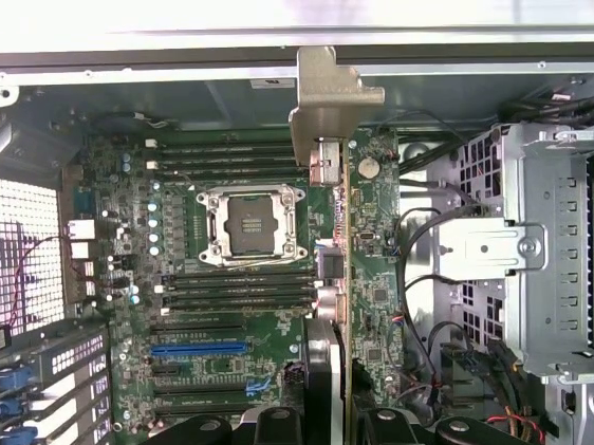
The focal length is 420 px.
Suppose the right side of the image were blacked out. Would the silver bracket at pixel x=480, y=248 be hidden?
yes
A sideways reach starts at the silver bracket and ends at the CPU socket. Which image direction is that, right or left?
left
